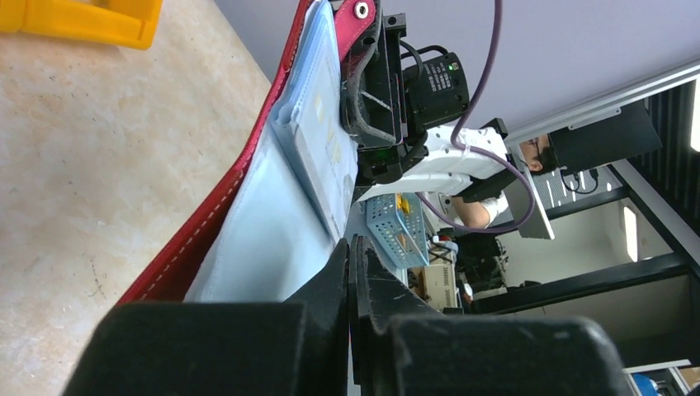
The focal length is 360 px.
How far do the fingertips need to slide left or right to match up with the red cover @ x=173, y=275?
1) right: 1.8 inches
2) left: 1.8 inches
2
